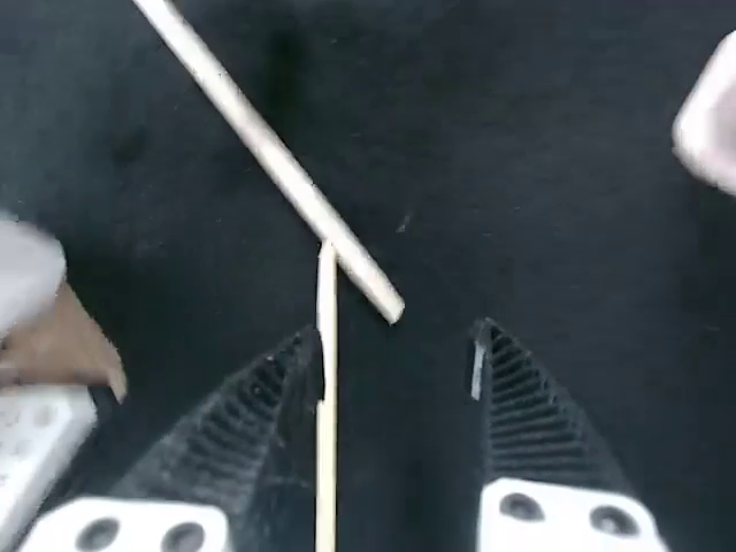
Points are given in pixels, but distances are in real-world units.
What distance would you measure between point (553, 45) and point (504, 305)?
0.10 metres

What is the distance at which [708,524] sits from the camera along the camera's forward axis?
0.16 m

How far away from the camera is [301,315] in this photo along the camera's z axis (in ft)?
0.56

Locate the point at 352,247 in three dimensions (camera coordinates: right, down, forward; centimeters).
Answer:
(-0.9, -1.0, 17.3)

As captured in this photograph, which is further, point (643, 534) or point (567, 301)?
point (567, 301)

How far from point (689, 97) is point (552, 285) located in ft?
0.29

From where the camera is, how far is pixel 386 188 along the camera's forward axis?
0.18 meters

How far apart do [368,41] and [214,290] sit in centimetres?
10.5

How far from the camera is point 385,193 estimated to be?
0.587ft

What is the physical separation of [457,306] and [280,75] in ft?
0.34

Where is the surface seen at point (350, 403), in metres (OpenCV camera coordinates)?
(-0.009, 0.041, 0.167)

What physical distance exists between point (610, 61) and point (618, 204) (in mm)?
55

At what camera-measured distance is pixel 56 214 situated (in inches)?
6.91

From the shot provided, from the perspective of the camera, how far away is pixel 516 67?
0.620 feet

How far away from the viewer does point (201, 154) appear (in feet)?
0.59

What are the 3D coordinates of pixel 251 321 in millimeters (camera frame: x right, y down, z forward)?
(-42, 15, 170)

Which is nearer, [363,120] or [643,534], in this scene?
[643,534]

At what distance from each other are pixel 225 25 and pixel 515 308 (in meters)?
0.14

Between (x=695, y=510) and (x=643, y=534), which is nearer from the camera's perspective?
(x=643, y=534)

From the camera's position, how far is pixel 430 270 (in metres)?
0.17

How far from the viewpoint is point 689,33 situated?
0.19m
